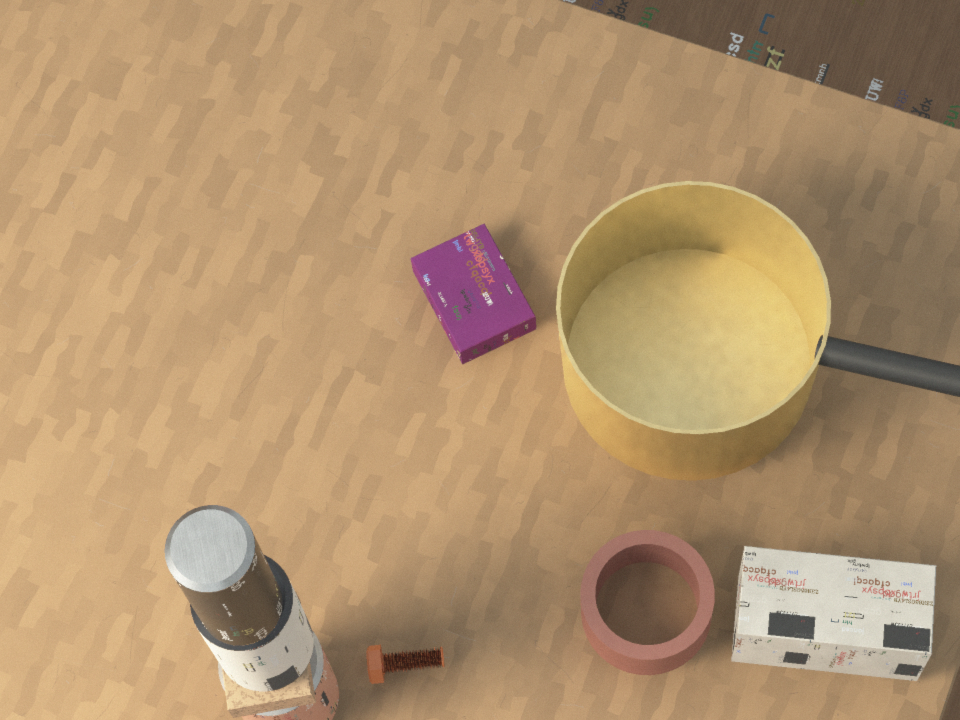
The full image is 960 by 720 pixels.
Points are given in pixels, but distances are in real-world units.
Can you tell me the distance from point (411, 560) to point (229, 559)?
41.6 centimetres

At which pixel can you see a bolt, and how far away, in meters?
(399, 661), 1.695 meters

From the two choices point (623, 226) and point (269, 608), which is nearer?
point (269, 608)

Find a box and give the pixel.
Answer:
(473,293)

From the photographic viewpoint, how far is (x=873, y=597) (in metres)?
1.628

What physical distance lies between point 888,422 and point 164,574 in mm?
564

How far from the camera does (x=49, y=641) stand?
1732 mm

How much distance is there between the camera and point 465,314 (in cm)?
178.1

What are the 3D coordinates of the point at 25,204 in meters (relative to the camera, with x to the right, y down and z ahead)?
(-0.368, -0.126, 1.865)

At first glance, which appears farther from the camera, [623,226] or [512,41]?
[512,41]

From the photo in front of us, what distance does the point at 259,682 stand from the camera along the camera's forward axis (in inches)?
60.64

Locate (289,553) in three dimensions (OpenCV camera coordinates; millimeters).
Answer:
(-144, 147, 1748)

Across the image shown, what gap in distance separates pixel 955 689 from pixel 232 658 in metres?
1.304

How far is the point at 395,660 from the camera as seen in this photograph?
5.563 ft

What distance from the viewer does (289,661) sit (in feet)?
5.002

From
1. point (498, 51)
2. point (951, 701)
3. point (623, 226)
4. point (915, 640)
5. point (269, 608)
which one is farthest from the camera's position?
point (951, 701)

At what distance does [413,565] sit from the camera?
1.739m

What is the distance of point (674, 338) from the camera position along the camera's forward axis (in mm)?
1791

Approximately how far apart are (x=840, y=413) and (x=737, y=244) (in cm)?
15.3
